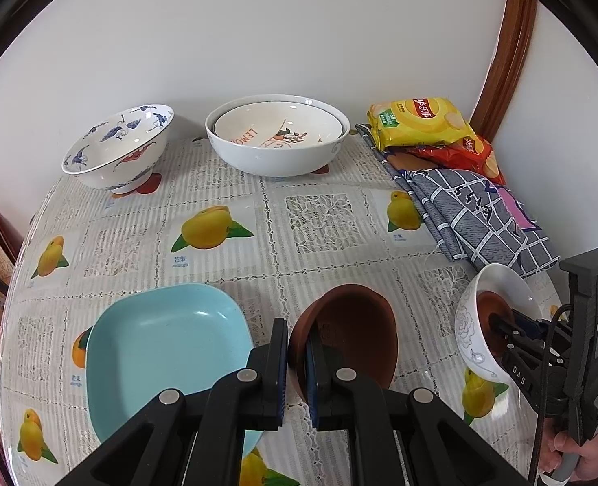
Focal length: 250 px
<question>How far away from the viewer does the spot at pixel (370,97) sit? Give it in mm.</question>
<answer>419 millimeters.</answer>
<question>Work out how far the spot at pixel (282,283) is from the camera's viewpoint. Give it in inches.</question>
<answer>About 9.2 inches from the camera.</answer>
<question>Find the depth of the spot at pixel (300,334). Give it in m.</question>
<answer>The camera is 0.100 meters from the spot at pixel (300,334).</answer>
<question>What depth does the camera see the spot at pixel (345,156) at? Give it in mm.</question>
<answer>379 millimeters from the camera.</answer>
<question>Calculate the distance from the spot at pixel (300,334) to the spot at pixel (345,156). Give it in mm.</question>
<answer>My estimate is 338 millimeters.</answer>
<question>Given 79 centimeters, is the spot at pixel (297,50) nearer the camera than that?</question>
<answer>yes</answer>
